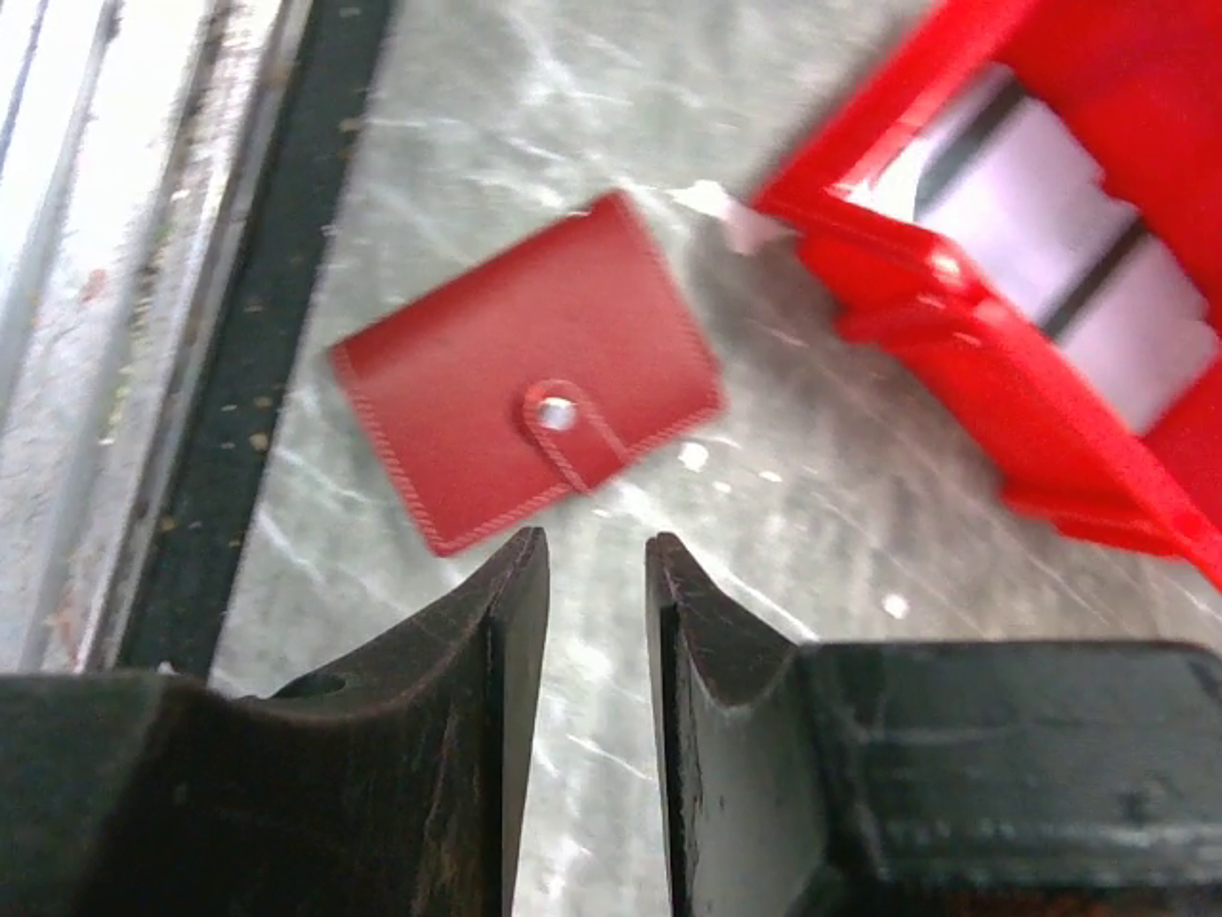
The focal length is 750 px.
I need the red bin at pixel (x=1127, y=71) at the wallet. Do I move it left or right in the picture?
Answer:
Left
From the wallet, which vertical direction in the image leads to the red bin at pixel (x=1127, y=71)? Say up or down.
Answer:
Up
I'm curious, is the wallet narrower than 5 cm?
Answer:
Nope
